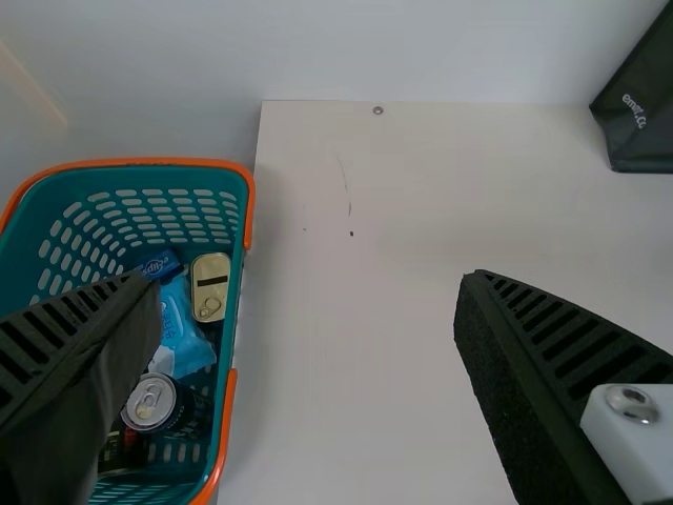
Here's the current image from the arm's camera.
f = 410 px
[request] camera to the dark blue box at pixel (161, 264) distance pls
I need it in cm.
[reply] 60.6 centimeters.
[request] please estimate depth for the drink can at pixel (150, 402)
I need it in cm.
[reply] 39.7 centimeters.
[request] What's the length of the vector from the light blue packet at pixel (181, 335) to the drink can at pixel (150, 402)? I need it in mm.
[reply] 134 millimeters.
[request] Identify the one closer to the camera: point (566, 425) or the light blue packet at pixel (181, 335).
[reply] Point (566, 425).
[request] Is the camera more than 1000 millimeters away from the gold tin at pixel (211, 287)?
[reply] No.
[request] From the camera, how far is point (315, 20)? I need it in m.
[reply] 0.497 meters.
